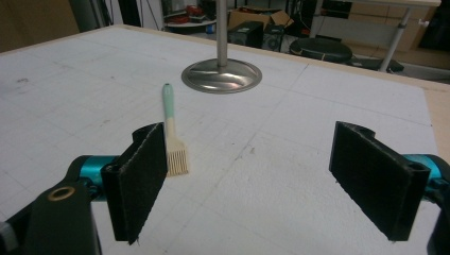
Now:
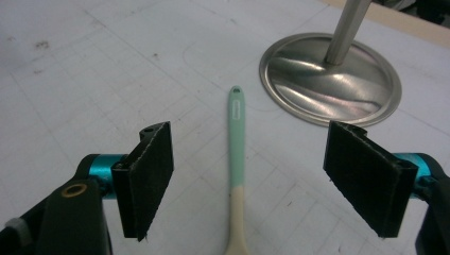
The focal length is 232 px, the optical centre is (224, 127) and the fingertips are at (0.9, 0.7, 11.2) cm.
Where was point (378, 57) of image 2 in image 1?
[248, 64]
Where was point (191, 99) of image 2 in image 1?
[139, 92]
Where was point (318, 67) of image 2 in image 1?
[215, 72]
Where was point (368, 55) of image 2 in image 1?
[242, 63]
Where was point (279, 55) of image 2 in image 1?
[193, 69]
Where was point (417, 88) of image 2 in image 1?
[271, 75]
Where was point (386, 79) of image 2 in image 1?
[253, 72]
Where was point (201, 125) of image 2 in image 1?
[146, 102]
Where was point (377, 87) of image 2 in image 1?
[248, 76]
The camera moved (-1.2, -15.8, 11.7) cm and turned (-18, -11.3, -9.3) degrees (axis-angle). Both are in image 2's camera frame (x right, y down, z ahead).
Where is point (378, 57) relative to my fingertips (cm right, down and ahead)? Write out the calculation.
In image 1: (248, 64)
Lens distortion: small
Corrected for the turn = (248, 64) rotated by (18, 11.3, 9.3) degrees = (323, -20)
Parallax in y = -20 - 57 = -77 px
Pixels from centre = -20 - 127 = -147 px
Depth = (focal length * move down - pixels from centre * move ahead) / parallax = (232 * (-15.8) - (-147) * 11.7) / (-77) = (-3665.6 - (-1719.9)) / (-77) = -1945.7 / (-77) = 25.3 cm
Right of the camera: about 17.0 cm
Down from the camera: about -7.6 cm
From the fingertips = (right, down, depth) - fingertips = (17.0, -7.6, 25.3) - (0.9, 0.7, 11.2) = (16.1, -8.3, 14.1) cm
Between the fingers? no
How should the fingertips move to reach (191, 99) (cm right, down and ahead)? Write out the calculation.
In image 1: (139, 92)
Lens distortion: small
Corrected for the turn = (139, 92) rotated by (18, 11.3, 9.3) degrees = (195, 4)
Parallax in y = 4 - 99 = -95 px
Pixels from centre = 4 - 127 = -123 px
Depth = (focal length * move down - pixels from centre * move ahead) / parallax = (232 * (-15.8) - (-123) * 11.7) / (-95) = (-3665.6 - (-1439.1)) / (-95) = -2226.5 / (-95) = 23.4 cm
Right of the camera = (x - centre x) * depth / focal length = (191 - 224) * 23.4 / 232 = -3.3 cm
Down from the camera = (y - centre y) * depth / focal length = (99 - 127) * 23.4 / 232 = -2.8 cm
From the fingertips = (right, down, depth) - fingertips = (-3.3, -2.8, 23.4) - (0.9, 0.7, 11.2) = (-4.2, -3.5, 12.2) cm
Between the fingers? no
